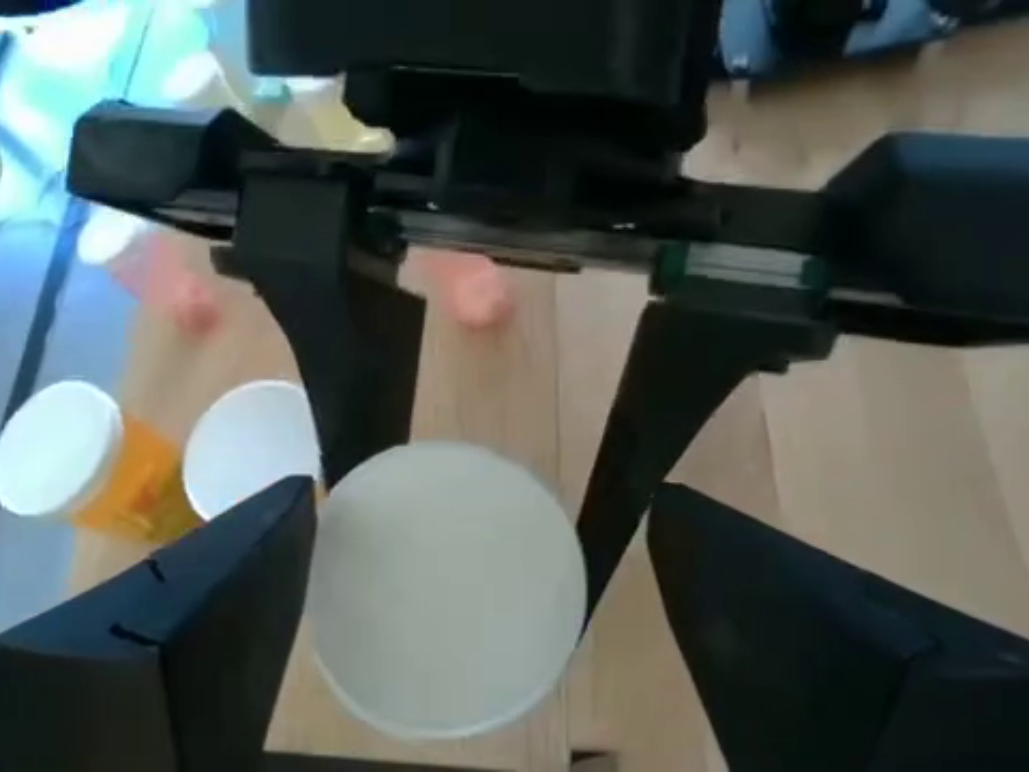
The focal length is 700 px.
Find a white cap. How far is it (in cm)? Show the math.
Pixel: (56, 451)
Endpoints: (14, 514), (98, 389)
Apparent size = √((98 − 14)² + (514 − 389)²) = 151 px
Physical size ≈ 4.7 cm
Distance = focal length × physical size / apparent size = 700 × 4.7 / 151 = 21.8 cm
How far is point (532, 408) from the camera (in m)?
0.255
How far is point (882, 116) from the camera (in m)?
0.426
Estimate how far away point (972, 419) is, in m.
0.334
